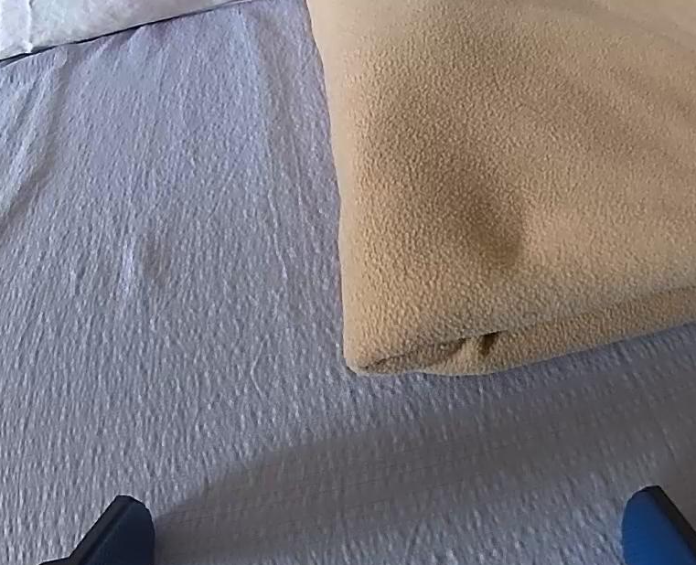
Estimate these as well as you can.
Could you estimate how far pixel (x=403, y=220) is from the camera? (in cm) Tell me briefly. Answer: Relative to the camera, pixel (x=403, y=220) sits at a depth of 11.7 cm.
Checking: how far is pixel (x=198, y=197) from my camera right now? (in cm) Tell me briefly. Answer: The distance from the camera to pixel (x=198, y=197) is 17.9 cm.
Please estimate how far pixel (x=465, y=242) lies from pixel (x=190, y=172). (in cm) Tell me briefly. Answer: Pixel (x=465, y=242) and pixel (x=190, y=172) sit about 11.2 cm from each other.
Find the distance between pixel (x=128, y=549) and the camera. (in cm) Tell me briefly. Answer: The camera sees pixel (x=128, y=549) at a depth of 9.4 cm.
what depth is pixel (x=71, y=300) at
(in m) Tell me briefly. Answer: The distance from the camera to pixel (x=71, y=300) is 0.154 m.
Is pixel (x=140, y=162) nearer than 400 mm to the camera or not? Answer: Yep
